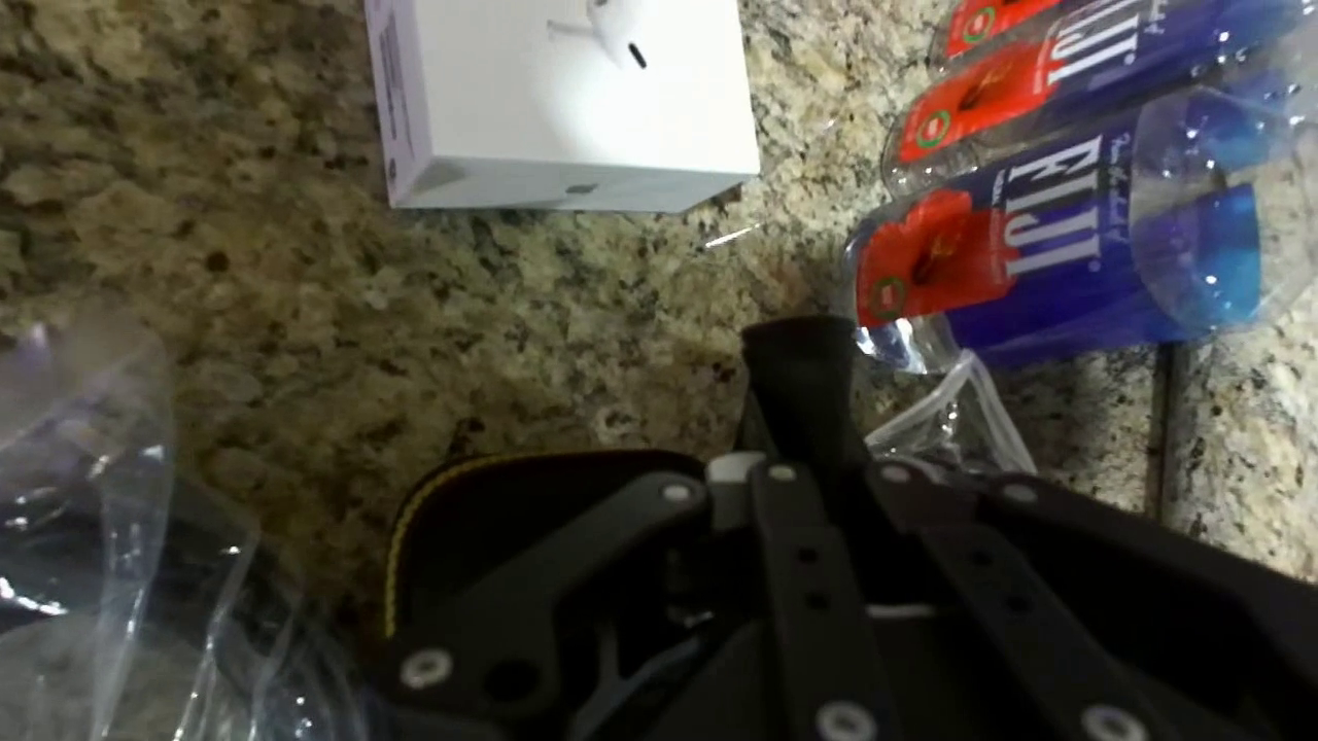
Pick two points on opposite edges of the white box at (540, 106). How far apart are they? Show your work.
True size ≈ 10.5 cm
Edge pixels: (379, 106), (750, 106)
Size in the image = 750 − 379 = 371 px
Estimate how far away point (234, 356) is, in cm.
18.9
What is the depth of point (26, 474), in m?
0.136
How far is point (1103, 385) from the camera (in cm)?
30.9
